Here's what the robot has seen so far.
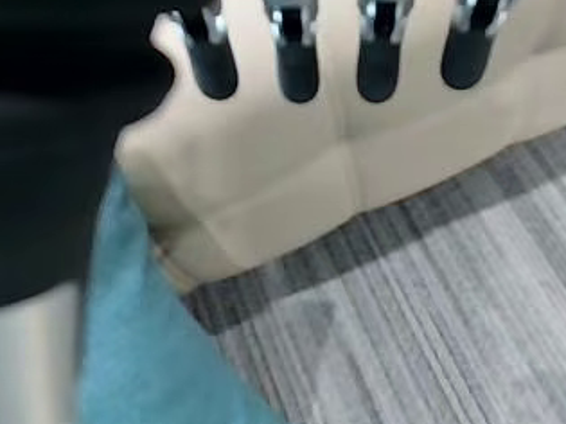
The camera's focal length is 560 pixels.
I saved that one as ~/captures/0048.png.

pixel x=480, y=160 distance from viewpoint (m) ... 0.648
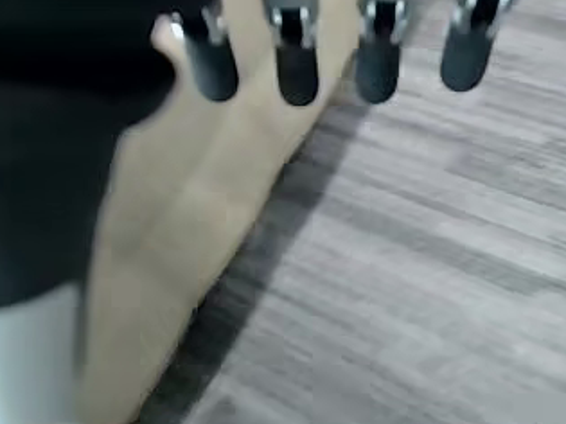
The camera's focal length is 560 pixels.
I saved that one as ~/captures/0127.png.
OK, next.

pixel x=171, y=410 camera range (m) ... 0.689
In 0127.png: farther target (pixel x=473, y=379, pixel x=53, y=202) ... pixel x=473, y=379
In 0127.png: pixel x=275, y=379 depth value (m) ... 0.662
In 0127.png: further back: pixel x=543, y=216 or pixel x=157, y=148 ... pixel x=543, y=216
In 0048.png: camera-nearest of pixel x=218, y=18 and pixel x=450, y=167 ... pixel x=218, y=18
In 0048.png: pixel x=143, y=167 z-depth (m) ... 0.459
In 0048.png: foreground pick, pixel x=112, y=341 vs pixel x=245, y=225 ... pixel x=112, y=341
